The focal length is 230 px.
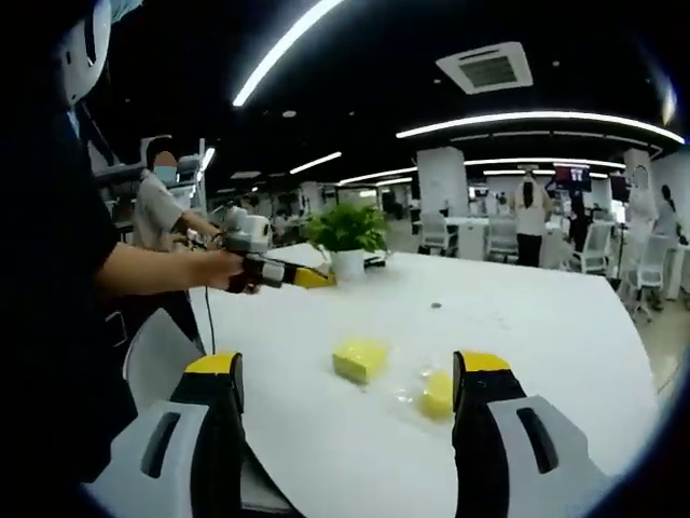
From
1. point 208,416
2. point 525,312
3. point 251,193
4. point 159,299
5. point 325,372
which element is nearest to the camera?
point 208,416

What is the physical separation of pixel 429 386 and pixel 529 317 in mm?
402

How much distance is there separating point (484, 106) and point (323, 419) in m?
4.002

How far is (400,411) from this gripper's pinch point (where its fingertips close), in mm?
257

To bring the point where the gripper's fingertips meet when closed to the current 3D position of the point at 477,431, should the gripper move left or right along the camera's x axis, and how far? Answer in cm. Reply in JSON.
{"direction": "right", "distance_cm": 3.4}

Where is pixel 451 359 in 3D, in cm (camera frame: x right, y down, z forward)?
(20.9, 20.9, 39.0)

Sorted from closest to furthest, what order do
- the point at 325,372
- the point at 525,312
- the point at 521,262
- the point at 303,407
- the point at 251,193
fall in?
the point at 303,407 → the point at 325,372 → the point at 525,312 → the point at 521,262 → the point at 251,193

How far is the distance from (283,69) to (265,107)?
36.10 inches

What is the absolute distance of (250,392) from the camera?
34.5 centimetres

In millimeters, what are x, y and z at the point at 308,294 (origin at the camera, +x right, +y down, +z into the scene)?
(-144, 146, 850)

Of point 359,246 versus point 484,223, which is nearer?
point 359,246

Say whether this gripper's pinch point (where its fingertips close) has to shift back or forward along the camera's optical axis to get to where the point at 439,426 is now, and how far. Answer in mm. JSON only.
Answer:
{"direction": "forward", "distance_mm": 114}

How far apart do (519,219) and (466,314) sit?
236.2cm

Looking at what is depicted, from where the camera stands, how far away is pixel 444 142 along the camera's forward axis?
478.7 centimetres

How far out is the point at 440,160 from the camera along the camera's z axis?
196.49 inches

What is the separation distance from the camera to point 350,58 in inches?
71.35

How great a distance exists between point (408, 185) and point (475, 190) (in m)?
1.860

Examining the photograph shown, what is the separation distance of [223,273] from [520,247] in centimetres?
297.2

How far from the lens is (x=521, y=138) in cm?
370.4

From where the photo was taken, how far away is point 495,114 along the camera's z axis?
258.7cm

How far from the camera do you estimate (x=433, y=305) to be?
643mm

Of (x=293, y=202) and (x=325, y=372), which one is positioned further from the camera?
(x=293, y=202)

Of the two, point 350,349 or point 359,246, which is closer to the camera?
point 350,349

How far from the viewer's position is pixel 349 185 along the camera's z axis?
211.16 inches

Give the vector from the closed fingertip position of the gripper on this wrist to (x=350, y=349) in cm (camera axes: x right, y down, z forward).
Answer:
(-0.3, 12.6, 28.9)

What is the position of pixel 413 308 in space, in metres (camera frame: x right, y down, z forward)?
(0.199, 0.157, 0.650)

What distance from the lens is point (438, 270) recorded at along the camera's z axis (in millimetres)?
972
